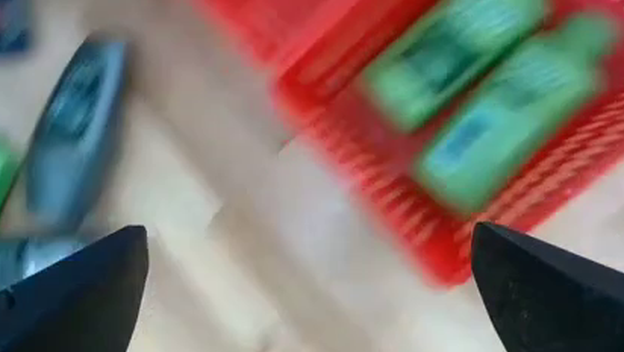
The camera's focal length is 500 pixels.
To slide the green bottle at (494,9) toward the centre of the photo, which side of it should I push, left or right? right
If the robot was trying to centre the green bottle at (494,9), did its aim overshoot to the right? no
